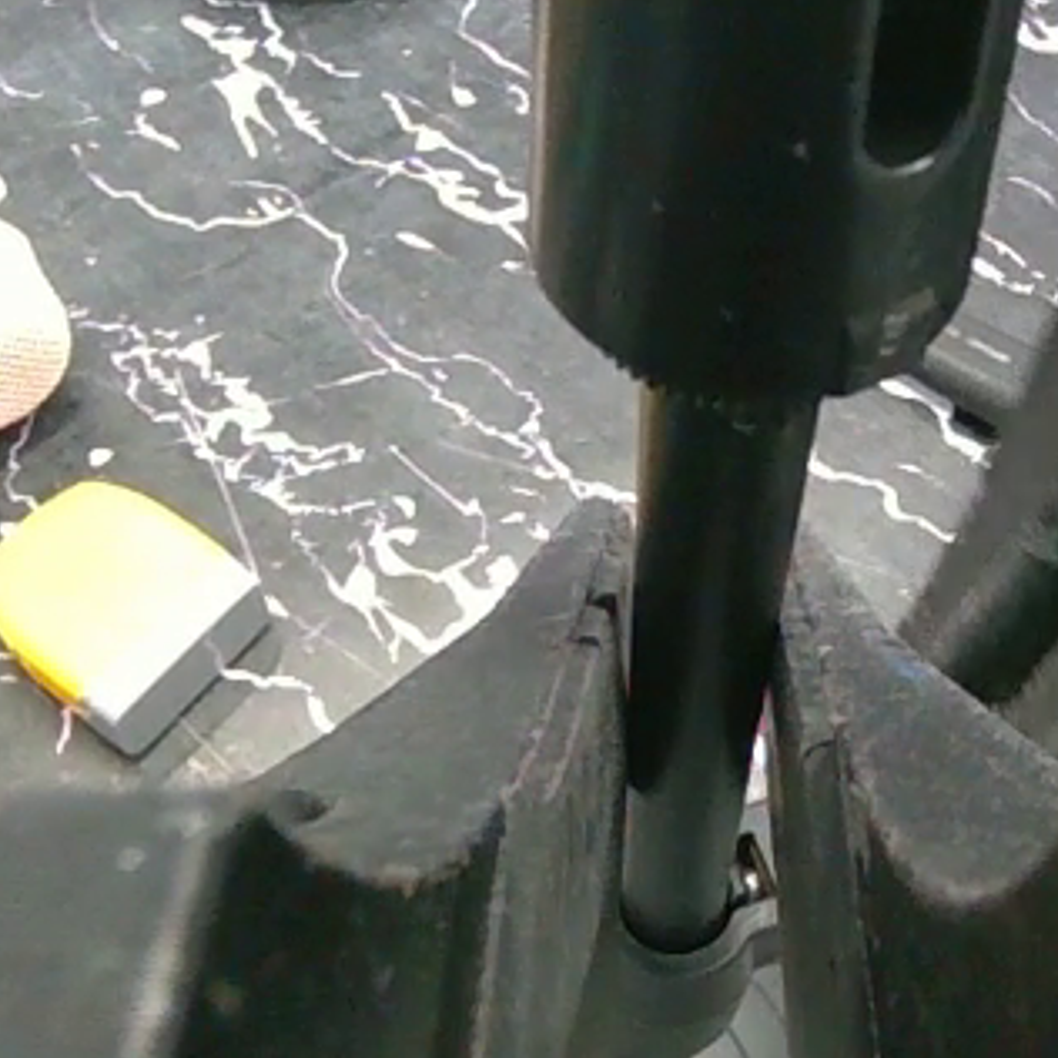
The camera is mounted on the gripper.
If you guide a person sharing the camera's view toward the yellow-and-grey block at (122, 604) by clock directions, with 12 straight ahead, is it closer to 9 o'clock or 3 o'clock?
9 o'clock
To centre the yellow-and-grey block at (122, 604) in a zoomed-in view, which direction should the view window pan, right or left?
Left
